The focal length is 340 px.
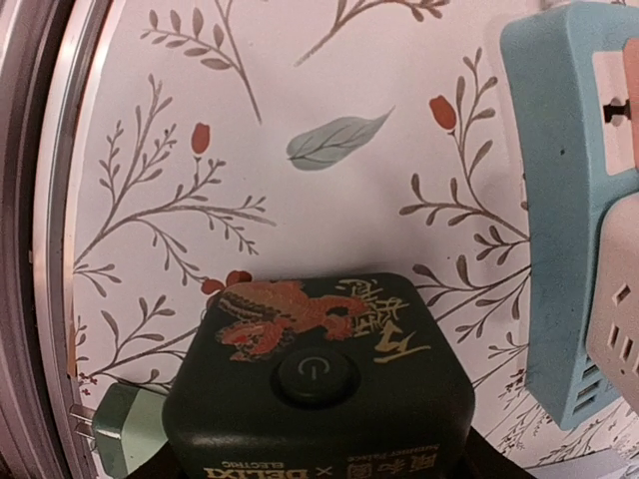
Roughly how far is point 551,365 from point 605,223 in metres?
0.07

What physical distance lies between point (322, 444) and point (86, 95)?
128 millimetres

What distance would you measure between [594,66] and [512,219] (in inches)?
2.28

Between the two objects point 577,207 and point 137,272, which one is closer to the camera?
point 577,207

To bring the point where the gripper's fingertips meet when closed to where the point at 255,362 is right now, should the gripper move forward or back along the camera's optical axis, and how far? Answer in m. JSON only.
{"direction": "back", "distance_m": 0.034}

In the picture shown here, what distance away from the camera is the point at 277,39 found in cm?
8.2

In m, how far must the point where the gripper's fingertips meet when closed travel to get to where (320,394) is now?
0.05

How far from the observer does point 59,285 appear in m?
0.12

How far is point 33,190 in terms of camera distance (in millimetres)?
104

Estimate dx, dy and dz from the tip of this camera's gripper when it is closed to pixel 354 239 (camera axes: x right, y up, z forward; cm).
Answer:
(0.9, 5.2, 0.8)

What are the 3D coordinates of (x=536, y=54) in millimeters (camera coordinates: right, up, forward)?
(60, 51, 72)

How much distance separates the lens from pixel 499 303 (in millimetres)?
114

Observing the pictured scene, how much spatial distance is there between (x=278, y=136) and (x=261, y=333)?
5.3cm

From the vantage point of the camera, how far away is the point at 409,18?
0.08m

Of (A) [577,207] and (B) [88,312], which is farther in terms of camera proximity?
(B) [88,312]

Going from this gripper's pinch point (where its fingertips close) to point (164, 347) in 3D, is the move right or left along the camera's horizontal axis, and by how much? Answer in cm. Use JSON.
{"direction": "left", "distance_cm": 5.7}

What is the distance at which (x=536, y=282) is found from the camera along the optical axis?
0.11 metres

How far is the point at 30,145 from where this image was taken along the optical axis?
0.10 meters

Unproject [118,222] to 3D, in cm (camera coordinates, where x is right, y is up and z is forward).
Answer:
(-6.3, 0.5, 9.4)

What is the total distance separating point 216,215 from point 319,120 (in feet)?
0.13

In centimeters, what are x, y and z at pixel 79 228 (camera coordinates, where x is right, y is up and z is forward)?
(-7.9, 0.3, 9.3)

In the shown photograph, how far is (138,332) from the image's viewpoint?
0.11 metres

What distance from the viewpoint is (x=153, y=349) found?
10.9 centimetres

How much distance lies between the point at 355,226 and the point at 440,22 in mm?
67
